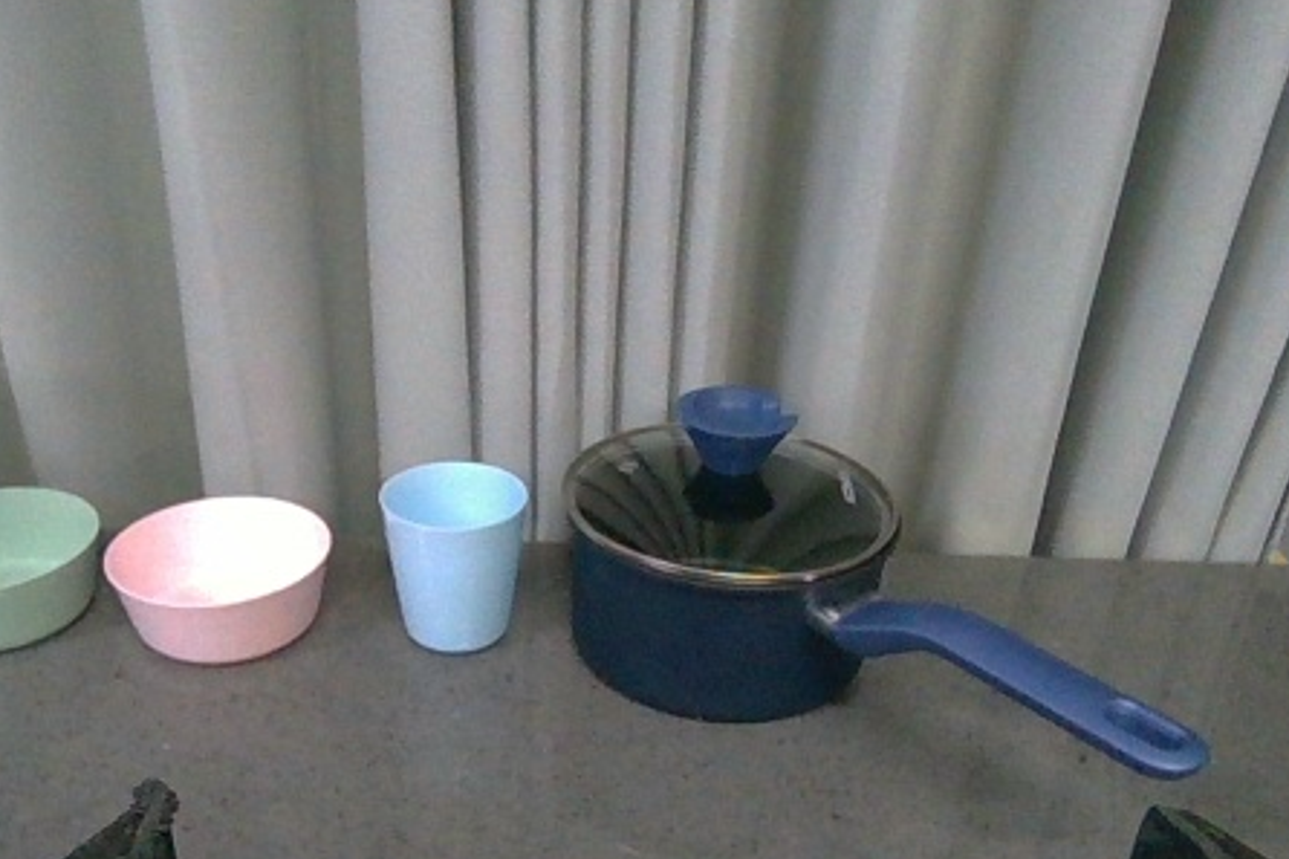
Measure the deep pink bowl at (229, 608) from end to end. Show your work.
Actual size ≈ 11.1 cm
Edges: (111, 581), (322, 581)
Apparent size = 322 - 111 = 211 px
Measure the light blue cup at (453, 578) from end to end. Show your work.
Actual size ≈ 10.5 cm
Edges: (453, 464), (453, 652)
Apparent size = 652 - 464 = 188 px
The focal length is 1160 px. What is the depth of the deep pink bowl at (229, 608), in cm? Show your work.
Depth = focal length · actual size / apparent size = 1160 · 11.1 / 211 = 61.0 cm
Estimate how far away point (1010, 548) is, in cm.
71.1
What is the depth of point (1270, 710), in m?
0.578
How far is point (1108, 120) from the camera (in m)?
0.567
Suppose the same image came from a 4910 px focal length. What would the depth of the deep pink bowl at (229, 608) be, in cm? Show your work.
Depth = focal length · actual size / apparent size = 4910 · 11.1 / 211 = 258.3 cm
